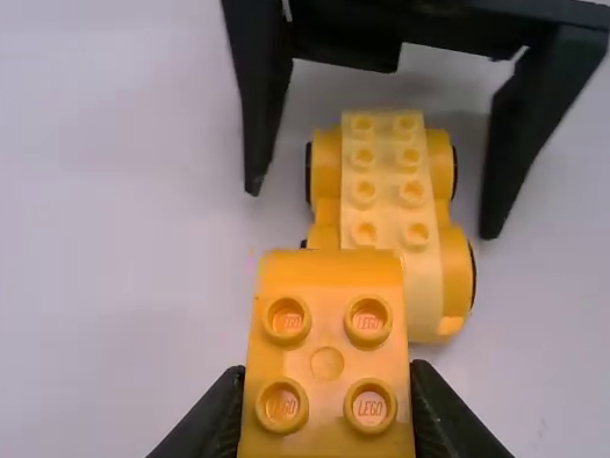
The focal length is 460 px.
In the real scene, the surface at x=469, y=134 and the yellow block @ x=327, y=320 are separated by sixteen centimetres, point to point.
The z-distance from the camera to the yellow block @ x=327, y=320 is nine centimetres.
Measured from the camera, the farther of the surface at x=29, y=64 and the surface at x=495, y=171 is the surface at x=29, y=64.
